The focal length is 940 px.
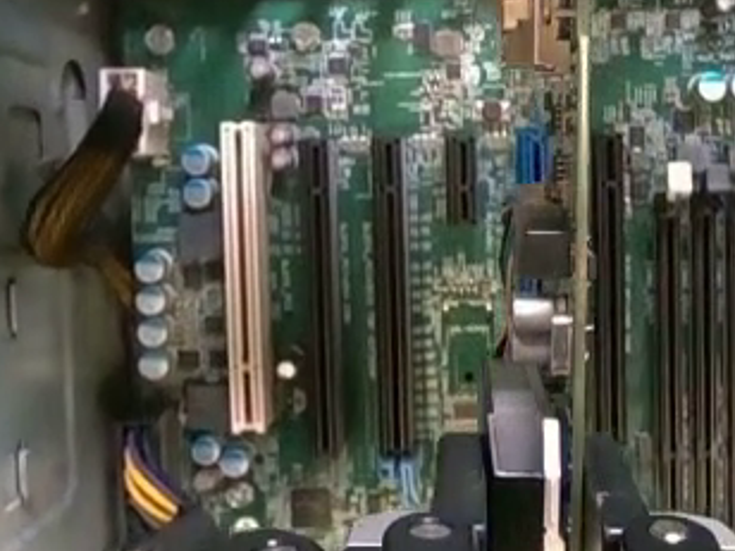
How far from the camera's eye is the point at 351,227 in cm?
27.2

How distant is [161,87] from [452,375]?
0.116 meters

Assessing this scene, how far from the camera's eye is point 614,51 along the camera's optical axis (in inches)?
10.27

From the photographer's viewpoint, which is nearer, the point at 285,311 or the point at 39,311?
the point at 39,311

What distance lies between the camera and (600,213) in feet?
0.840

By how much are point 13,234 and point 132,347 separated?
0.236 ft

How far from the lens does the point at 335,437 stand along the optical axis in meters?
0.272

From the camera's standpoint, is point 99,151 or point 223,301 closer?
point 99,151

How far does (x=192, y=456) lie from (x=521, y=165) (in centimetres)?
12.5

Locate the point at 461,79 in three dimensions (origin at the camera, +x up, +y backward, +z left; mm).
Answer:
(56, -266, -27)

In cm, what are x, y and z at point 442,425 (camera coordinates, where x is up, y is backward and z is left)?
(-4.3, -27.5, -2.2)

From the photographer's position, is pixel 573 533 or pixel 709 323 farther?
pixel 709 323

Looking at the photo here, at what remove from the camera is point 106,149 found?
210 mm

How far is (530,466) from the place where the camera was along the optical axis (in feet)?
0.437

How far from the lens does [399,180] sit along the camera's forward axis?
26.1 centimetres

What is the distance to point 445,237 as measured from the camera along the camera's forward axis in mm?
270

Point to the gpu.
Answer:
[554, 349]

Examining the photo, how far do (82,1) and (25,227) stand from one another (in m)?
0.079
